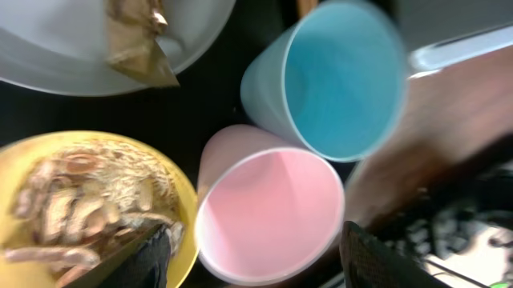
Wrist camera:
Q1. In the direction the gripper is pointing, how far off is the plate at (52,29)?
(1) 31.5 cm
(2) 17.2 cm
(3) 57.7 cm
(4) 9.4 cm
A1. (4)

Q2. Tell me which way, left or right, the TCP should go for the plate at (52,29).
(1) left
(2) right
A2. (1)

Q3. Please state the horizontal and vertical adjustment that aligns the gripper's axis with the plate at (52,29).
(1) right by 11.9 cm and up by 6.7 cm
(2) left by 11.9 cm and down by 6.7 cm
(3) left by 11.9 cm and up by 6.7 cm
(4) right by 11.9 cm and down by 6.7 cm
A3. (3)

